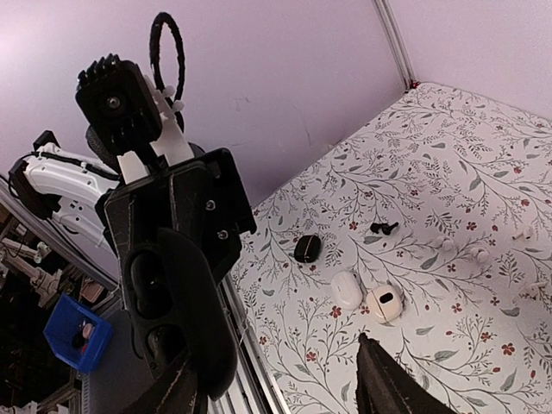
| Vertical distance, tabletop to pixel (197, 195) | 32.9cm. |
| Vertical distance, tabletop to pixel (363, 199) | 0.0cm. |
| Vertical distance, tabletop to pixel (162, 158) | 34.2cm. |
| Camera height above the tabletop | 39.5cm. |
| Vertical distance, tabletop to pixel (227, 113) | 20.2cm. |
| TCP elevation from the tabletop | 30.5cm. |
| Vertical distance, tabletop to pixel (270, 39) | 28.9cm. |
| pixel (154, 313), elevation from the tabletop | 33.2cm. |
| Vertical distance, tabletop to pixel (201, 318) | 33.1cm. |
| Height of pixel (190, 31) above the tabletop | 40.3cm. |
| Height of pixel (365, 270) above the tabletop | 0.0cm. |
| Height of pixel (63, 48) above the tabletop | 55.2cm. |
